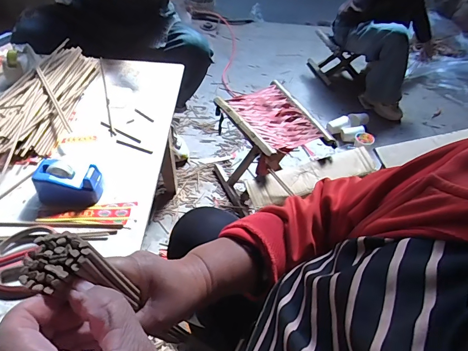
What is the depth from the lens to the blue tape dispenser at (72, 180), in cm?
57.3
